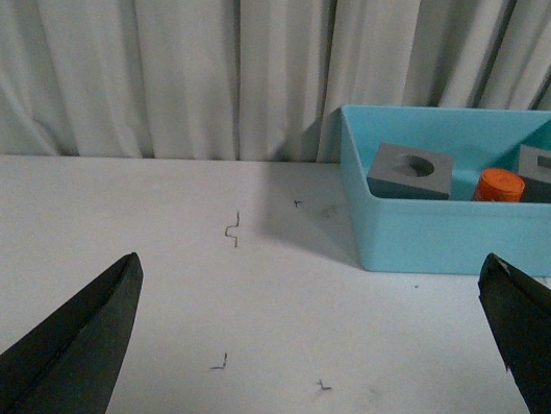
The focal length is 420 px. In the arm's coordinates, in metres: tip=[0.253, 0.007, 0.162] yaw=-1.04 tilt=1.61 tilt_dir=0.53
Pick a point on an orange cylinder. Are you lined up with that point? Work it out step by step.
Orange cylinder: at (499, 184)
Where the gripper would land if lowered vertically: below the image
Error right in the image ≈ 0.257 m
Error up in the image ≈ 0.313 m
Image right, in the arm's axes = (cos(yaw), sin(yaw)) = (cos(-1.04), sin(-1.04)) = (0.506, -0.862)
Image up, in the arm's axes = (-sin(yaw), cos(yaw)) = (0.862, 0.506)
Move = error right × image right + error up × image up = 0.257 × (0.506, -0.862) + 0.313 × (0.862, 0.506) = (0.400, -0.063) m
New position = tip + move = (0.253, 0.007) + (0.400, -0.063) = (0.653, -0.056) m
Distance to move = √(0.400² + (-0.063)²) = 0.405 m
Lined up (within 0.02 m)? 0.405 ≥ 0.02, so no
